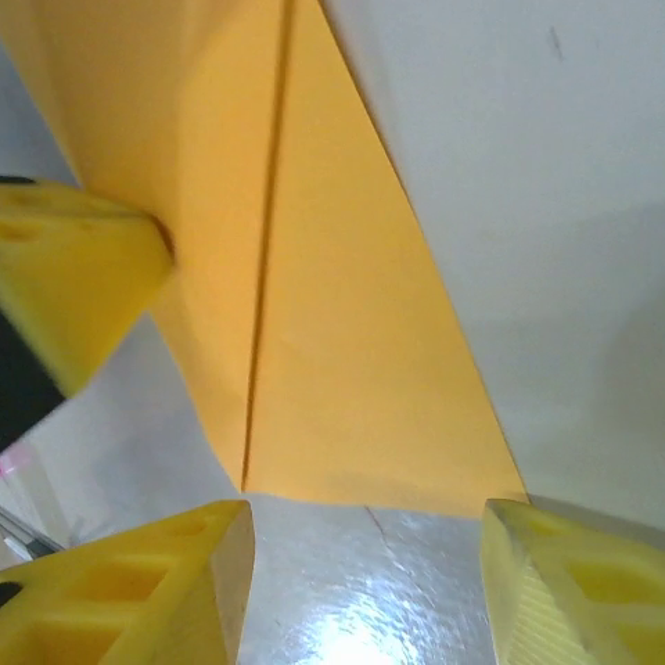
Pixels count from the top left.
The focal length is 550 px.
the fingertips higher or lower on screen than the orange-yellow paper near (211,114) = lower
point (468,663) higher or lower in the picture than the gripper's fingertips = lower
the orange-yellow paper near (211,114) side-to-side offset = left by 3.0cm
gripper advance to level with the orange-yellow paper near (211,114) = 4.1cm
